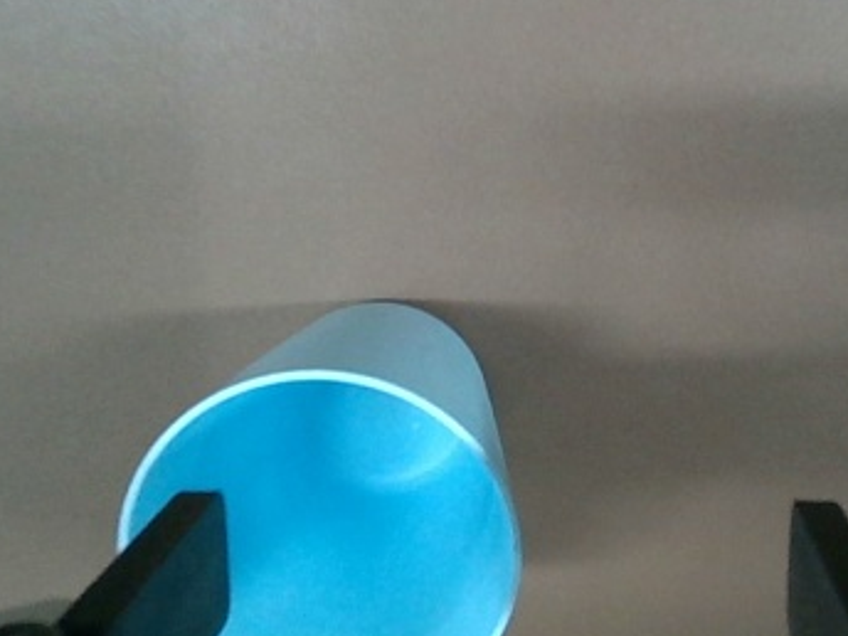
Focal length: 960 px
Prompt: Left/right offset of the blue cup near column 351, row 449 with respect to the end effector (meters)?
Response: left 0.051

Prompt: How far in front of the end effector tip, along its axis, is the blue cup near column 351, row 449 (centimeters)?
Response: 10.2

